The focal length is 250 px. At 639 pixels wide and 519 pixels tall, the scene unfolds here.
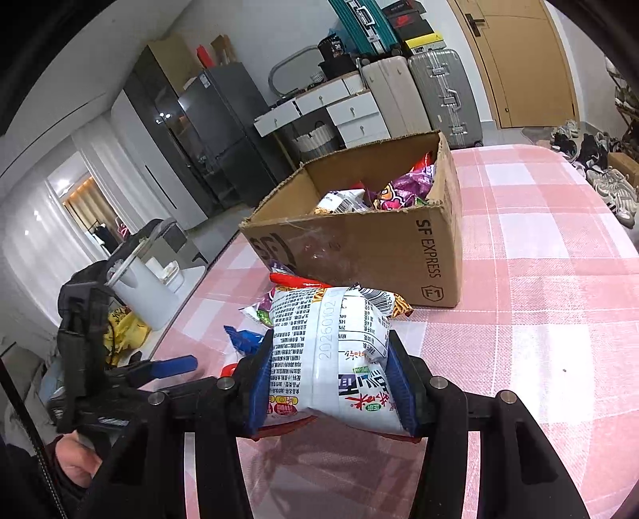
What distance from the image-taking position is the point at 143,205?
118.12 inches

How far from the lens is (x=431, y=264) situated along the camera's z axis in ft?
0.60

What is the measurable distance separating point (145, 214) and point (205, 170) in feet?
4.75

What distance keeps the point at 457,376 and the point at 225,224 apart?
3286mm

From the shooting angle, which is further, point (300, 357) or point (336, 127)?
point (336, 127)

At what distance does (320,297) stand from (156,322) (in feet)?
3.02

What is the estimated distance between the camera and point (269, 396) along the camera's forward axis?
0.09 metres

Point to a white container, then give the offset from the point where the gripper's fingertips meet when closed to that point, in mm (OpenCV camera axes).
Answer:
(139,284), offset (-665, -3, 547)

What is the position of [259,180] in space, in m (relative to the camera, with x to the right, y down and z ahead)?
(-0.777, -1.061, 2.541)

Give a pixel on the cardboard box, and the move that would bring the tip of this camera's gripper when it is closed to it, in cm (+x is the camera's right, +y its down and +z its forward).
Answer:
(359,248), offset (2.5, -5.9, 7.6)

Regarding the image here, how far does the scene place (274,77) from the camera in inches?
79.39

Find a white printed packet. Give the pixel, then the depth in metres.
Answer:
(331, 347), 0.100 metres

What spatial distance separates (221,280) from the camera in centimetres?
48.2

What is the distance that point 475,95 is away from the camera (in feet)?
5.64

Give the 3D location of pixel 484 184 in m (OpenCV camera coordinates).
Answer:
(0.257, -0.149, 0.325)

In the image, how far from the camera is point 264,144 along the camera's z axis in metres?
2.32

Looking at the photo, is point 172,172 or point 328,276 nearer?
point 328,276

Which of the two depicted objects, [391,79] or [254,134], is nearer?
[391,79]

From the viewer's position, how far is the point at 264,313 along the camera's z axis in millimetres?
252

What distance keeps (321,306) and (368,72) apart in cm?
236.8
